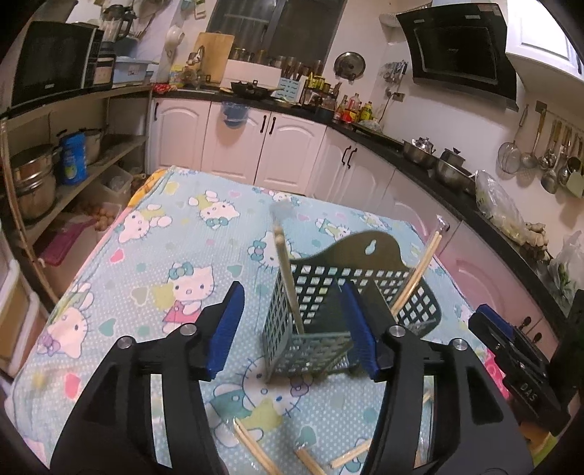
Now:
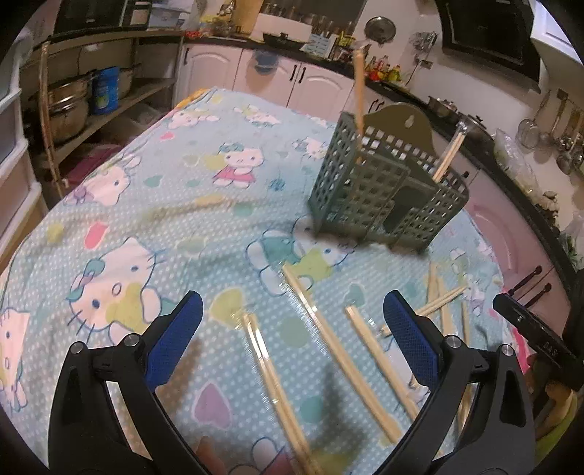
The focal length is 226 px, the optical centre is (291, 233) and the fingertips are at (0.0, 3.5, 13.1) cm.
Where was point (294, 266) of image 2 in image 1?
[245, 419]
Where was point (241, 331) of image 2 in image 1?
out of view
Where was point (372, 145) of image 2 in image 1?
[324, 284]
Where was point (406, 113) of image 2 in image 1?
[366, 241]
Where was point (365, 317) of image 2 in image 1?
[315, 455]
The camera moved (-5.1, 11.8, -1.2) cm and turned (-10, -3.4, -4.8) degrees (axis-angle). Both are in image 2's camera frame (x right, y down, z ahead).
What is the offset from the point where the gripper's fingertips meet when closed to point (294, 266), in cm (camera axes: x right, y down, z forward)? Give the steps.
In image 1: (245, 419)
Lens distortion: too large to triangulate
Estimated depth ~ 20.4 cm
Right of the camera = (x - centre x) * depth / focal length = (294 - 291) * 20.4 / 226 = 0.3 cm
Down from the camera = (y - centre y) * depth / focal length = (266 - 233) * 20.4 / 226 = 3.0 cm
From the fingertips = (right, down, depth) - fingertips = (0.3, 3.0, 20.4) - (0.0, 3.5, 13.1) = (0.3, -0.5, 7.3) cm
Would the fingertips close on that exact spot? no
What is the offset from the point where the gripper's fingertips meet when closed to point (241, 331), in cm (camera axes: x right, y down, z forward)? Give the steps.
In image 1: out of view, so can't triangulate
Estimated depth ~ 14.8 cm
Right of the camera ~ -3.6 cm
Down from the camera ~ 7.1 cm
From the fingertips = (right, down, depth) - fingertips = (-3.6, 7.1, 14.8) - (0.0, 3.5, 13.1) = (-3.6, 3.6, 1.7) cm
Would the fingertips close on that exact spot? no
